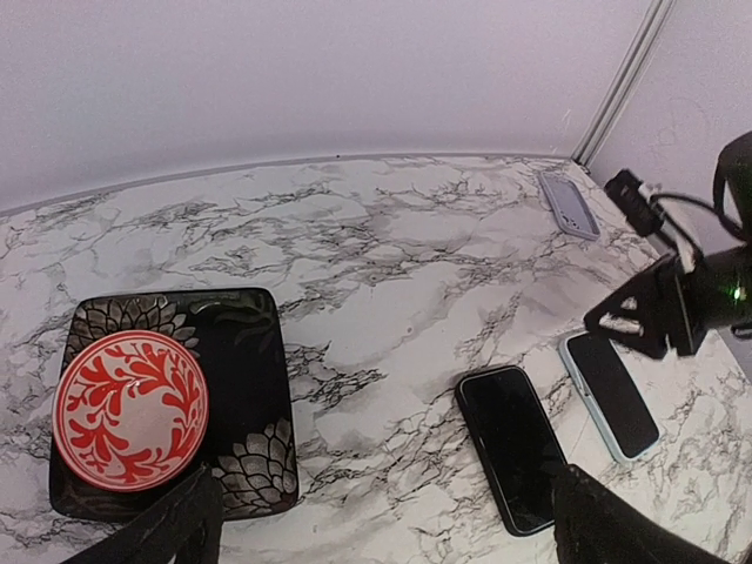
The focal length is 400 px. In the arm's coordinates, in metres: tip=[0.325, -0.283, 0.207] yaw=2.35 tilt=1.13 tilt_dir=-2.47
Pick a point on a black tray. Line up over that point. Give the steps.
Black tray: pixel (253, 354)
Where the gripper would land: (328, 538)
Offset right in the image ≈ -0.071 m
Offset up in the image ≈ 0.140 m
Image right, in the arm's axes = (cos(yaw), sin(yaw)) = (cos(2.35), sin(2.35)) = (-0.703, 0.711)
Image up, in the arm's axes = (-sin(yaw), cos(yaw)) = (-0.711, -0.703)
Move = offset right * image right + offset up * image up = -0.071 * (-0.703, 0.711) + 0.140 * (-0.711, -0.703) = (-0.050, -0.149) m
New position = tip + move = (0.325, -0.283) + (-0.050, -0.149) = (0.275, -0.432) m
Distance to move = sqrt((-0.050)^2 + (-0.149)^2) = 0.157 m
Lined up to begin with (within 0.02 m)? 0.157 >= 0.02, so no
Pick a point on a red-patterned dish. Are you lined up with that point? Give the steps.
Red-patterned dish: pixel (131, 407)
Where the gripper would land: (328, 538)
Offset right in the image ≈ -0.157 m
Offset up in the image ≈ 0.073 m
Image right, in the arm's axes = (cos(yaw), sin(yaw)) = (cos(2.35), sin(2.35)) = (-0.703, 0.711)
Image up, in the arm's axes = (-sin(yaw), cos(yaw)) = (-0.711, -0.703)
Move = offset right * image right + offset up * image up = -0.157 * (-0.703, 0.711) + 0.073 * (-0.711, -0.703) = (0.058, -0.163) m
New position = tip + move = (0.325, -0.283) + (0.058, -0.163) = (0.383, -0.446) m
Distance to move = sqrt(0.058^2 + (-0.163)^2) = 0.173 m
Lined up (within 0.02 m)? 0.173 >= 0.02, so no
